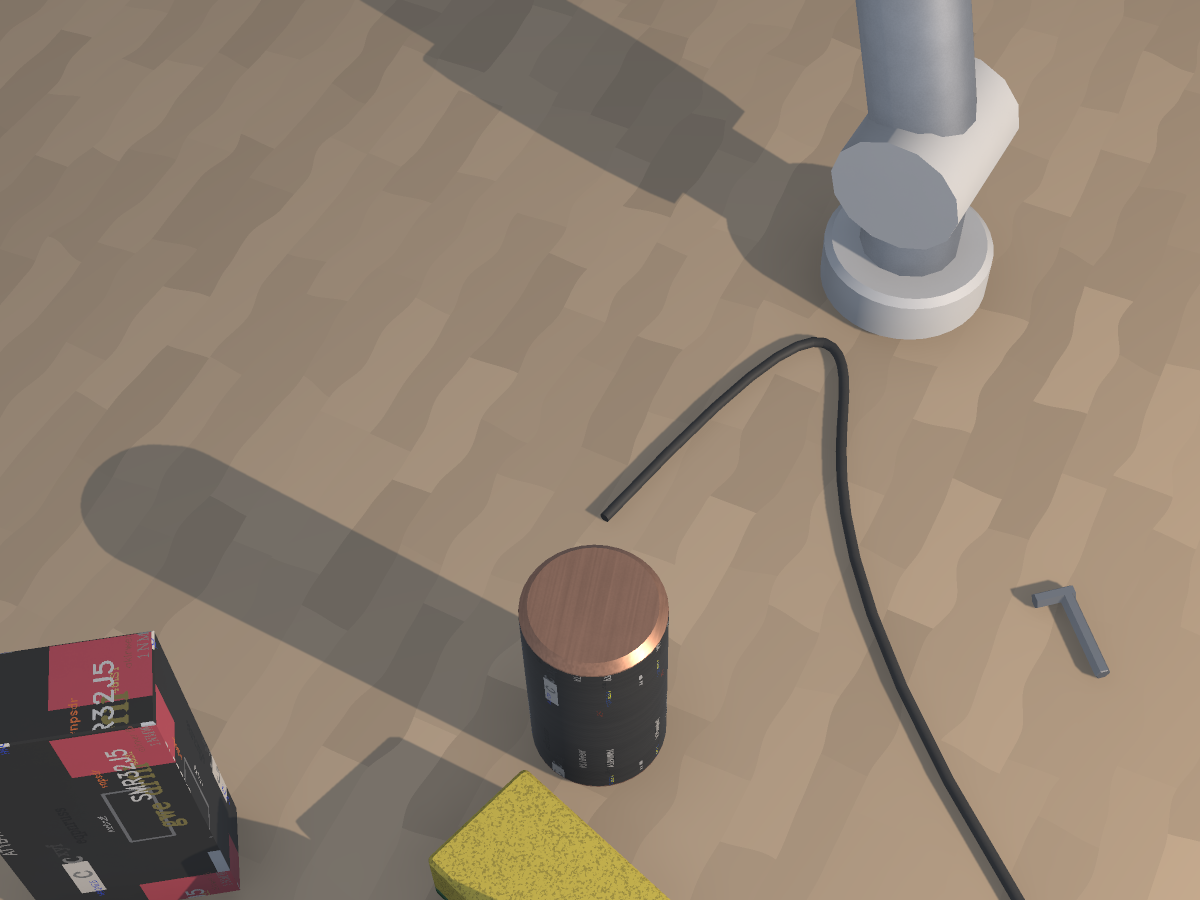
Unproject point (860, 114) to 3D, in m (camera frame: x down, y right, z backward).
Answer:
(-0.210, 0.163, -1.112)

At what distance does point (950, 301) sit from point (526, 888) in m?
0.407

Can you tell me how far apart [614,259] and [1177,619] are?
0.376m

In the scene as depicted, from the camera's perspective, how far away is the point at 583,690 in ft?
2.530

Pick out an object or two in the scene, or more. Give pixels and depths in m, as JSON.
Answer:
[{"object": "hex key", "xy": [1076, 623], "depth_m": 0.896}]

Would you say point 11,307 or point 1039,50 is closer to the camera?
point 11,307

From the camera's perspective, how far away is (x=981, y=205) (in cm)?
106.7

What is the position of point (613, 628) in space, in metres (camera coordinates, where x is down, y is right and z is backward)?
(0.077, 0.006, -0.768)

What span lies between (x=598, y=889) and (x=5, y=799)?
0.838 feet

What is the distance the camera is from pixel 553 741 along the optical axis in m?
0.828

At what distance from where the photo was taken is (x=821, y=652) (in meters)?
0.896

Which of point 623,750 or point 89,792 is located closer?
point 89,792

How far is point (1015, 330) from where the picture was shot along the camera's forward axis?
1.012 m

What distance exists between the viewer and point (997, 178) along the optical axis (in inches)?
42.47

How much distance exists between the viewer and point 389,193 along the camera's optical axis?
108.2 centimetres

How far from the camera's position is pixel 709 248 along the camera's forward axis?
1052mm

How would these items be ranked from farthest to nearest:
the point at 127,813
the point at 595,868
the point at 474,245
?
the point at 474,245 → the point at 595,868 → the point at 127,813

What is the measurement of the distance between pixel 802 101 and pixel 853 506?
30.4 cm
